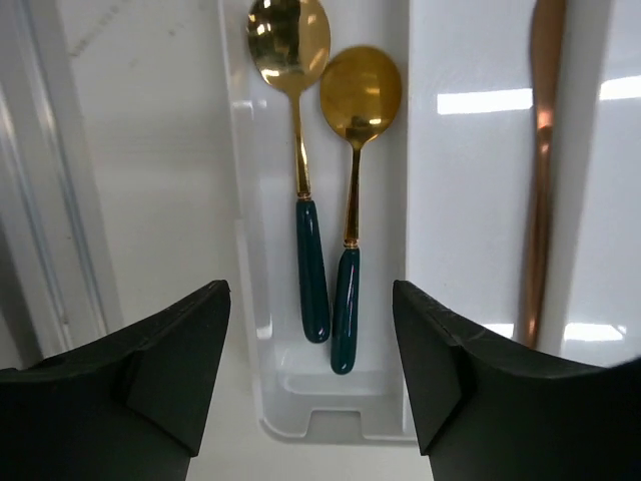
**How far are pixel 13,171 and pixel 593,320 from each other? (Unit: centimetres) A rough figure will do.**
~37 cm

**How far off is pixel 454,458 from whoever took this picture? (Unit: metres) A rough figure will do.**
~0.08 m

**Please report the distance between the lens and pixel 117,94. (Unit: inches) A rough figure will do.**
~8 in

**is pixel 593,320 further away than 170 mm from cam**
yep

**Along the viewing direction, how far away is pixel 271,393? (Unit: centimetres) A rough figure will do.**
~24 cm

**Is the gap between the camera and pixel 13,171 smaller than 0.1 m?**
nope

